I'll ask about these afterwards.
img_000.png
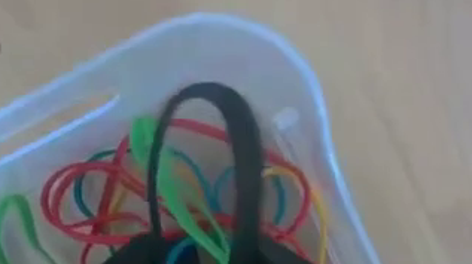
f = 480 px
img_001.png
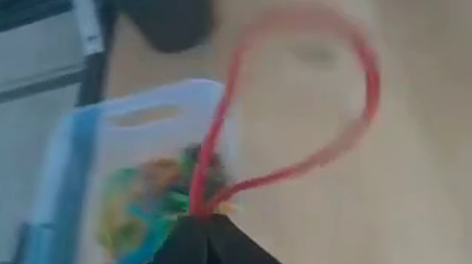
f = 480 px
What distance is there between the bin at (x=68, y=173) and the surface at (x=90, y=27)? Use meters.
My estimate is 0.179 m.
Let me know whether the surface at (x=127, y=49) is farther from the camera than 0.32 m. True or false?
True.
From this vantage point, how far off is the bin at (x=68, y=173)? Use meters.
About 0.431 m.
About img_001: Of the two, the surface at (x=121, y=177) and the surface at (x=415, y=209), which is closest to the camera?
The surface at (x=415, y=209) is closer.
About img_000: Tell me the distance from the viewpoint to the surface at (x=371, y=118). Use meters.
Depth: 0.166 m.
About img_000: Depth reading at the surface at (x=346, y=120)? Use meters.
Approximately 0.166 m.
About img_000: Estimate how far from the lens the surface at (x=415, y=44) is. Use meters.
I'd estimate 0.165 m.
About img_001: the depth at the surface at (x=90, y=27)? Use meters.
I'd say 0.524 m.
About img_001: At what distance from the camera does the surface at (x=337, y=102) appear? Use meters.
The depth is 0.422 m.
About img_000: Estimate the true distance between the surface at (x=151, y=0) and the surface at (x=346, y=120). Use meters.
Close to 0.077 m.
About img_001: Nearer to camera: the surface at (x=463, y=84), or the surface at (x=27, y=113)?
Should be the surface at (x=463, y=84).
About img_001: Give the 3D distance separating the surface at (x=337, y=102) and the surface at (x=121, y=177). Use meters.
~0.194 m
